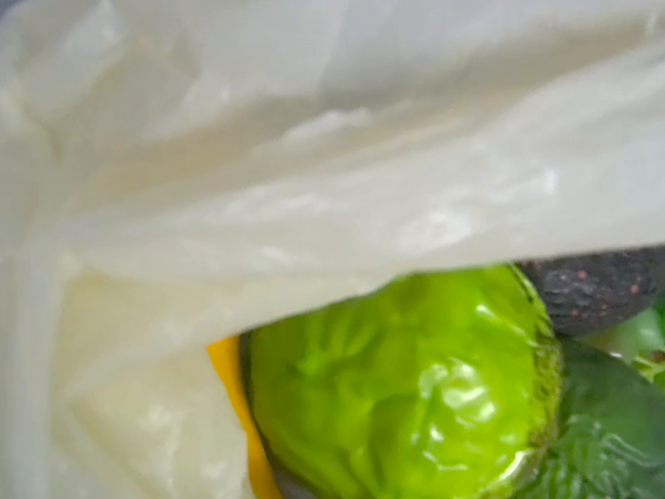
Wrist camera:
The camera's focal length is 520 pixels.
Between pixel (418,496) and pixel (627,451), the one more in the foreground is pixel (418,496).
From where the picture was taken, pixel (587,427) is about 0.125 m away.
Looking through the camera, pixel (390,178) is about 0.060 m away.
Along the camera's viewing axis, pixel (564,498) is 0.119 m out.
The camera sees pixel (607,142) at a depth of 0.067 m.
